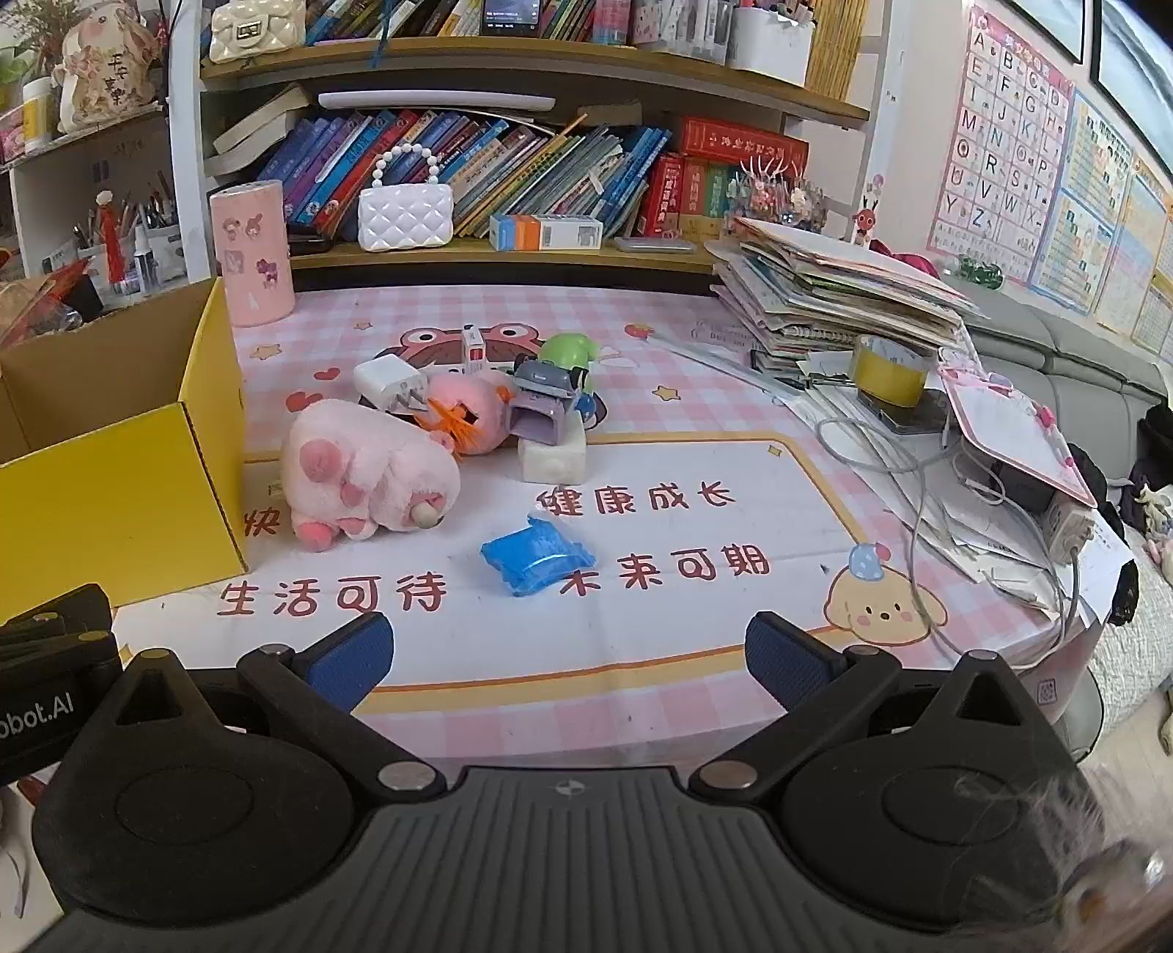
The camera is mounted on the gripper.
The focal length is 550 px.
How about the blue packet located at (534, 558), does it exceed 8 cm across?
no
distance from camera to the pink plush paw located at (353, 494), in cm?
28.1 cm
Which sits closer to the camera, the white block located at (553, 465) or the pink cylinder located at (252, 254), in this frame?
the white block
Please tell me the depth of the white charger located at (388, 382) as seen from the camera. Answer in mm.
412 mm
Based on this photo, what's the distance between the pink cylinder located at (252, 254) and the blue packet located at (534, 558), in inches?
19.2 in
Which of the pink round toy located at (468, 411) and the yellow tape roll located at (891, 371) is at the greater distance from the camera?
the yellow tape roll
